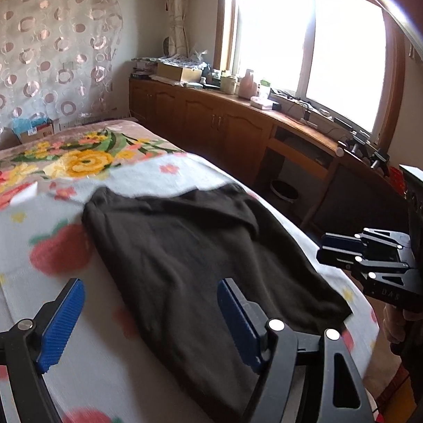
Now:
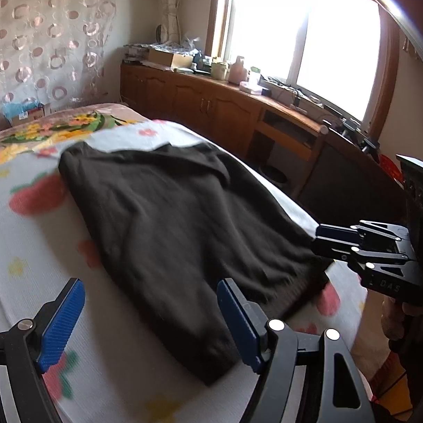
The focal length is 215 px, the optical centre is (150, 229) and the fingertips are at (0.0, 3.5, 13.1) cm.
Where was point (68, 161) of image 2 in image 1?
[93, 215]
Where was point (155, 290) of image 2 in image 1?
[196, 365]
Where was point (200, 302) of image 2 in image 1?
[236, 372]
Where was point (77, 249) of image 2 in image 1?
[112, 318]
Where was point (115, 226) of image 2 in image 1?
[153, 300]
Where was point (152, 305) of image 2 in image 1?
[193, 380]
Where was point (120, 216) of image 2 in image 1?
[157, 288]
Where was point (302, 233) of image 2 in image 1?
[326, 286]
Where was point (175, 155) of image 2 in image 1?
[205, 205]
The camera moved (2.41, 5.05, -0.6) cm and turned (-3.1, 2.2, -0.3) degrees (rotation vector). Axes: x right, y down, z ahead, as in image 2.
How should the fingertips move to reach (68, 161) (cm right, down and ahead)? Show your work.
Match in image 1: (93, 215)
Lens distortion: too large to triangulate
Depth: about 22.2 cm
Right of the camera: about -9.2 cm
Down from the camera: about -7.7 cm
Offset = (right, down, depth) - fingertips = (-9.2, -7.7, 22.2) - (0.0, 3.5, 13.1) = (-9.2, -11.2, 9.1) cm
Between the fingers? no
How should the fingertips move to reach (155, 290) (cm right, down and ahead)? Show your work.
Match in image 1: (196, 365)
Lens distortion: too large to triangulate
Depth: about 15.3 cm
Right of the camera = (x - centre x) * depth / focal length = (155 - 150) * 15.3 / 215 = 0.4 cm
Down from the camera = (y - centre y) * depth / focal length = (290 - 229) * 15.3 / 215 = 4.3 cm
Offset = (right, down, depth) - fingertips = (0.4, 4.3, 15.3) - (0.0, 3.5, 13.1) = (0.4, 0.8, 2.2) cm
Between the fingers? no
